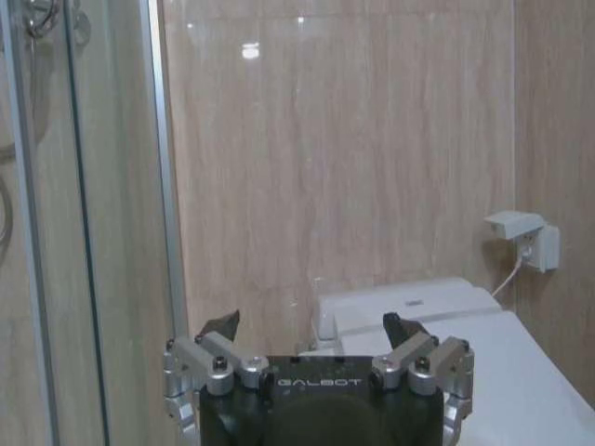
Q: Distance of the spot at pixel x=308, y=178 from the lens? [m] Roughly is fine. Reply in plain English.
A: The range from the camera to the spot at pixel x=308, y=178 is 0.90 metres.
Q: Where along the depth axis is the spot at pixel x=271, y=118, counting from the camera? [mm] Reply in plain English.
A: Seen from the camera, the spot at pixel x=271, y=118 lies at a depth of 879 millimetres.
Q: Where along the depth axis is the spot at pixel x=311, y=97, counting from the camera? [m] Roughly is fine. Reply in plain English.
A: The z-distance from the camera to the spot at pixel x=311, y=97 is 0.89 metres.
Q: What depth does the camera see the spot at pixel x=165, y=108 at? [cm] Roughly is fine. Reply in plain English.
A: In this image, the depth of the spot at pixel x=165, y=108 is roughly 82 centimetres.
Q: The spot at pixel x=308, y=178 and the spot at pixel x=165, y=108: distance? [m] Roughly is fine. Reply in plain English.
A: The distance of the spot at pixel x=308, y=178 from the spot at pixel x=165, y=108 is about 0.42 metres.
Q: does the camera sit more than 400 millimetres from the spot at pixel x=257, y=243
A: yes
